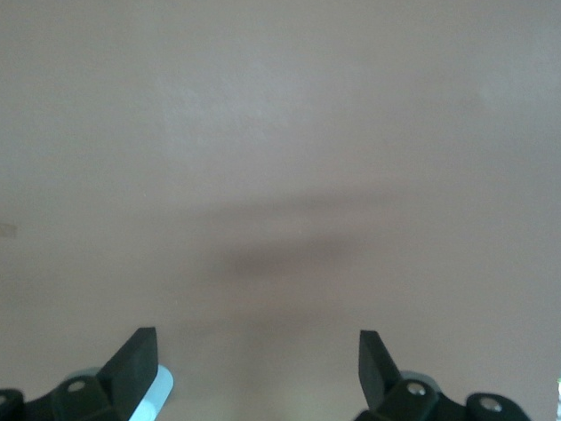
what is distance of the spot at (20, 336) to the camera 24.0 inches
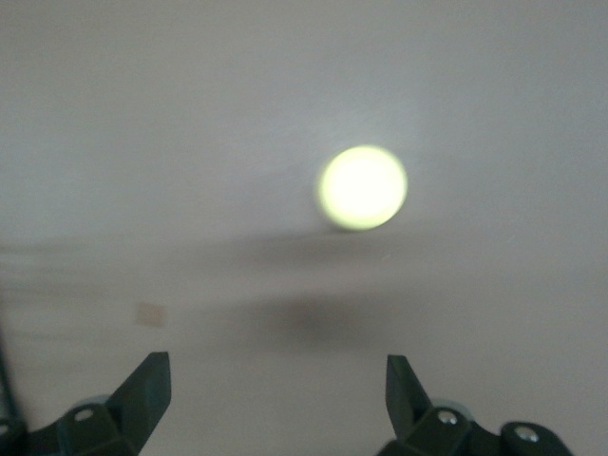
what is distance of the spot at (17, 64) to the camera 13.6 inches
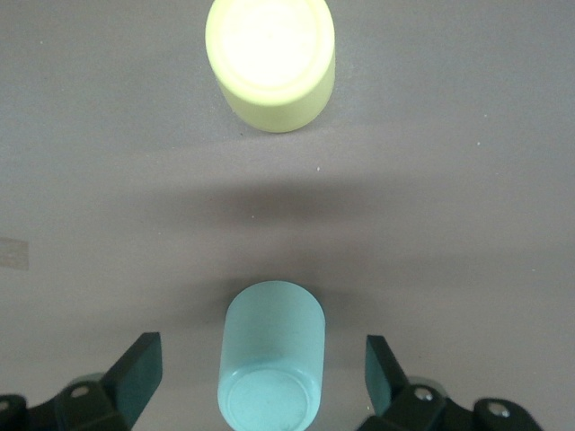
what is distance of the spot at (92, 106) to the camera 9.2 inches
